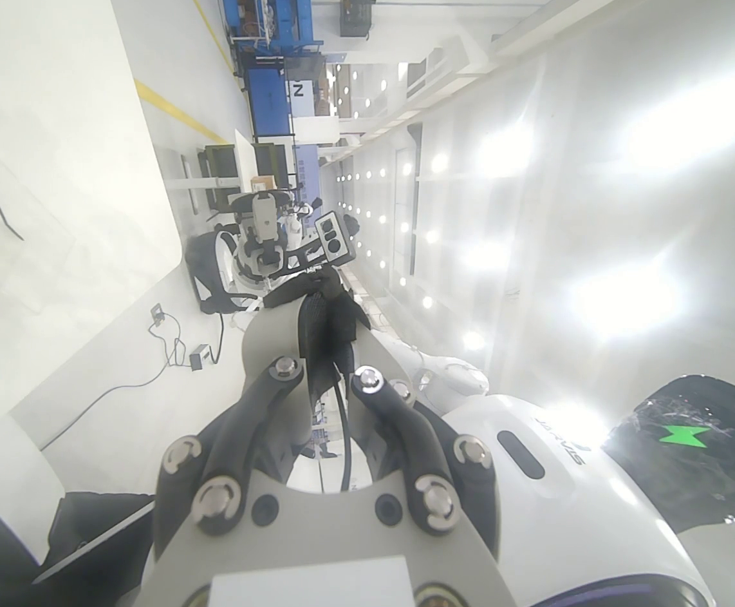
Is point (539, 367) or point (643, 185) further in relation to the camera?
point (539, 367)

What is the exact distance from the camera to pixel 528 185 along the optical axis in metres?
4.54

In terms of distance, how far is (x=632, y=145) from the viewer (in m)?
3.64

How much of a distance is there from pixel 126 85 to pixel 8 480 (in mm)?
743

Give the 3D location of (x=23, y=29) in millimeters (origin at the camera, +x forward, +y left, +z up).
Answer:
(259, 360, 286)

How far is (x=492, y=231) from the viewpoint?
5.05 meters

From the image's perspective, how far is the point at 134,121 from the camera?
450mm

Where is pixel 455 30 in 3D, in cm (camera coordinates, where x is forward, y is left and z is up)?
(483.4, -136.3, 436.4)

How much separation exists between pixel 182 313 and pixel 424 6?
594.8cm

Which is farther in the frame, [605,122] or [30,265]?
[605,122]

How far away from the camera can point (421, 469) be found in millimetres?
67

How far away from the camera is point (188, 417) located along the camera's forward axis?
1894 millimetres

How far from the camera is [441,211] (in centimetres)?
588.8

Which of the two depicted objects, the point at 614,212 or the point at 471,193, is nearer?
the point at 614,212

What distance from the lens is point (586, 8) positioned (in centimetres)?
386.5

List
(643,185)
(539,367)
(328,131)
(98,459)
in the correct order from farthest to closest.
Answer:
(328,131)
(539,367)
(643,185)
(98,459)

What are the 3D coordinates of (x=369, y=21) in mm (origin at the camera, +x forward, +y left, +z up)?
(4672, 9, 4517)

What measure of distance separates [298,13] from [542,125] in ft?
13.11

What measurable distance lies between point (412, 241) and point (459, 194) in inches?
57.15

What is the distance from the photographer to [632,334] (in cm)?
379.1

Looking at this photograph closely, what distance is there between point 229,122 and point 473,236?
4.30m

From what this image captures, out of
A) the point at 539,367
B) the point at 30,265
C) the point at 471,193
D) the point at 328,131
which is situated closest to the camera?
the point at 30,265

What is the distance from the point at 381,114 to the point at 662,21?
4.16m
